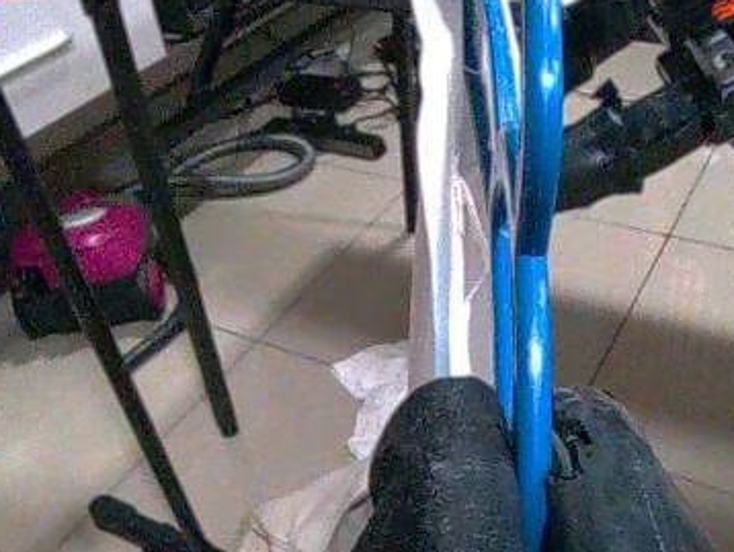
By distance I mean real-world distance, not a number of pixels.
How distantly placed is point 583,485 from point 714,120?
0.204m

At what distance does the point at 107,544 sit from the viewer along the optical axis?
105.3 cm

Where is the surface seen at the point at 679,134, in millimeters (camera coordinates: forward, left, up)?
(249, -95, 43)

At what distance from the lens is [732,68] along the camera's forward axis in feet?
0.778

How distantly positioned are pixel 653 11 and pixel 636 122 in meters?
0.035

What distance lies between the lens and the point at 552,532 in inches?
2.66

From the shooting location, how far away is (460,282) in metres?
0.141

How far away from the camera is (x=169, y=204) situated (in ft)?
3.172

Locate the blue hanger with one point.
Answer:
[542,169]

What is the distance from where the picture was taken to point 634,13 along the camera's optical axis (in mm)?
264

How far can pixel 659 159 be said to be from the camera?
255mm

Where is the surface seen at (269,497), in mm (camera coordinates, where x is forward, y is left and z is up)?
(1087, 127, -293)

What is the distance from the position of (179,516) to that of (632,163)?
83.2 centimetres

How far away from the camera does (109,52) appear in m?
0.862
